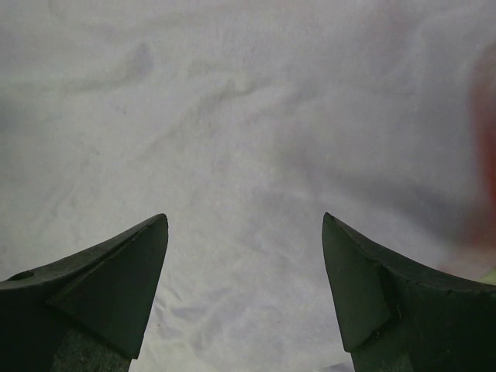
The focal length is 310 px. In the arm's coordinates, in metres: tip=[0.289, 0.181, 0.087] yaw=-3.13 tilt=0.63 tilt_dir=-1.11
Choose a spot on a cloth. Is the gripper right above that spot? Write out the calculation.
Cloth: pixel (238, 118)
Where the gripper would land: (279, 179)
Offset right in the image: about -0.030 m
Offset up in the image: about 0.042 m
Image right, in the arm's axes = (cos(yaw), sin(yaw)) = (cos(-3.13), sin(-3.13)) = (-1.000, -0.012)
Image up, in the arm's axes = (-sin(yaw), cos(yaw)) = (0.012, -1.000)
Move = offset right * image right + offset up * image up = -0.030 * (-1.000, -0.012) + 0.042 * (0.012, -1.000) = (0.031, -0.042) m
New position = tip + move = (0.289, 0.181) + (0.031, -0.042) = (0.320, 0.139) m
Distance to move = sqrt(0.031^2 + (-0.042)^2) = 0.052 m
Lined up (within 0.02 m)? 0.052 >= 0.02, so no
